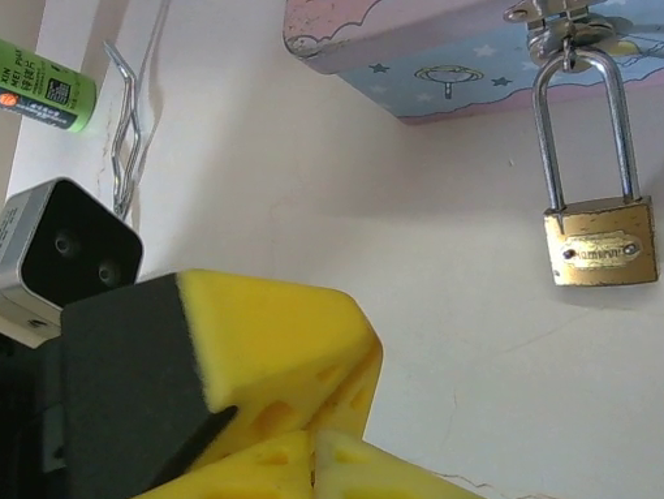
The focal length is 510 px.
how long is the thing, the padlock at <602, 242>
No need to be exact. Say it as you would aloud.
seventy-one millimetres
